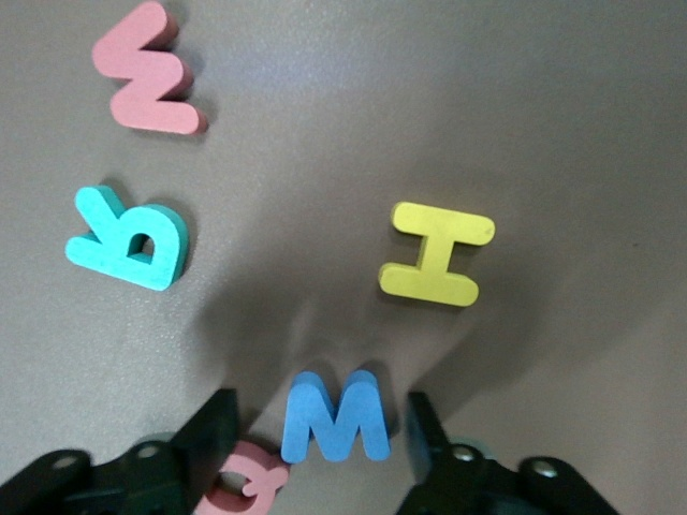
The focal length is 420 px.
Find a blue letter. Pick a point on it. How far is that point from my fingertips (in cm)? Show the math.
Where the fingertips would meet: at (320, 419), depth ≈ 16.4 cm
Blue letter: at (308, 405), depth ≈ 14.3 cm
Ahead = object depth - fingertip depth = 14.3 - 16.4 = -2.1 cm
Right of the fingertips ≈ -0.3 cm
Down from the fingertips ≈ -1.3 cm
Straight-line distance = √(ahead² + right² + down²) = √((-2.1)² + (-0.3)² + (-1.3)²) = 2.5 cm
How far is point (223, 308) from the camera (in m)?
0.141
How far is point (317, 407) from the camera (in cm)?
14.3
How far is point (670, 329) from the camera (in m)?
0.143
